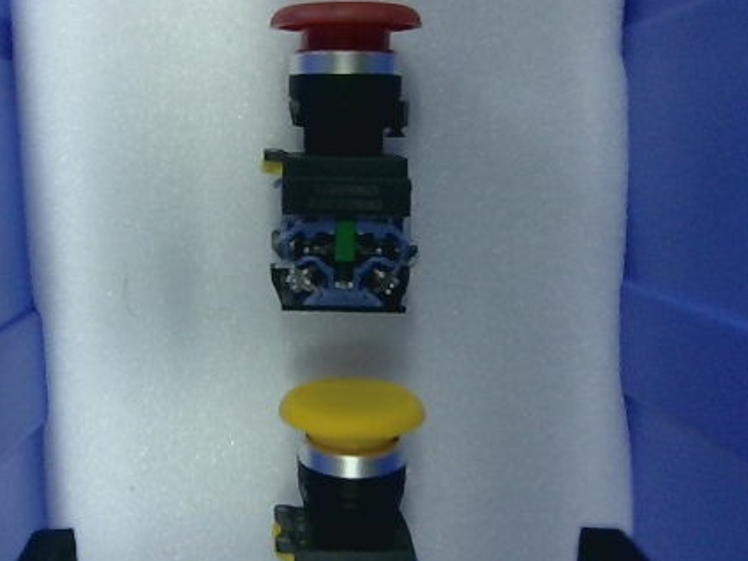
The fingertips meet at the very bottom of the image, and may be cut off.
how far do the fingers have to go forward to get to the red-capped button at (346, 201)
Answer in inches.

Roughly 1.9 in.

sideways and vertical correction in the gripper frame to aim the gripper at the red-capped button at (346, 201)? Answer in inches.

It's 0.2 in right and 2.5 in up.

